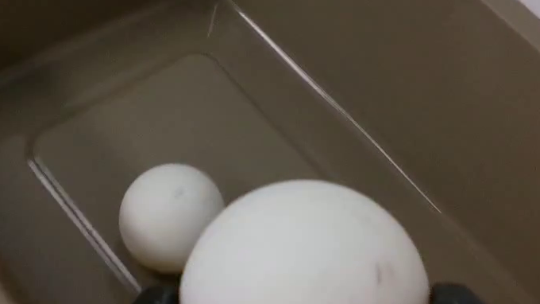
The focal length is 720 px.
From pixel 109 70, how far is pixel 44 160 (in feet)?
0.186

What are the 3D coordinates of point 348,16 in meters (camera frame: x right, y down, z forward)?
(0.035, -0.061, 0.326)

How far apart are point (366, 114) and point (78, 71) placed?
0.441 feet

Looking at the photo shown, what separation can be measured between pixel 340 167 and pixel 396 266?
225 mm

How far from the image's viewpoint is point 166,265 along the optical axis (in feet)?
0.850

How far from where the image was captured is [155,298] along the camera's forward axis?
11.0 centimetres

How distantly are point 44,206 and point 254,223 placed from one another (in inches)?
7.63

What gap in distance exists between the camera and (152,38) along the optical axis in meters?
0.348

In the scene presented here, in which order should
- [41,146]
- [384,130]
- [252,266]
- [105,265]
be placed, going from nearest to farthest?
[252,266] < [105,265] < [41,146] < [384,130]

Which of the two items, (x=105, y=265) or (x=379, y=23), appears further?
(x=379, y=23)

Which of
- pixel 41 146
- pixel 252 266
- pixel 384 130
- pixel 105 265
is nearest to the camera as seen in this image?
pixel 252 266

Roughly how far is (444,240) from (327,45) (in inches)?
4.14

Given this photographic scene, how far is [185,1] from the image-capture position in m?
0.367

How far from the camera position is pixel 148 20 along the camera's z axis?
354 millimetres

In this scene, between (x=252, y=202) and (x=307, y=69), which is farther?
(x=307, y=69)

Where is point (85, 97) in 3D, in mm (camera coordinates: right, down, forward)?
(-81, -24, 318)

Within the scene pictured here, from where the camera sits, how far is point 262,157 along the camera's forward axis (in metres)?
0.325

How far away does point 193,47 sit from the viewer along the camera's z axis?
35.2 centimetres

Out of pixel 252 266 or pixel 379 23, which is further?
pixel 379 23

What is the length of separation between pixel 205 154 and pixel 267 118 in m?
0.038

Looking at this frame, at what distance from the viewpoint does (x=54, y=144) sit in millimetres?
301

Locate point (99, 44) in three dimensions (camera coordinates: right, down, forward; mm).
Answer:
(-79, -50, 338)

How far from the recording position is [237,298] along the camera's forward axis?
104 millimetres
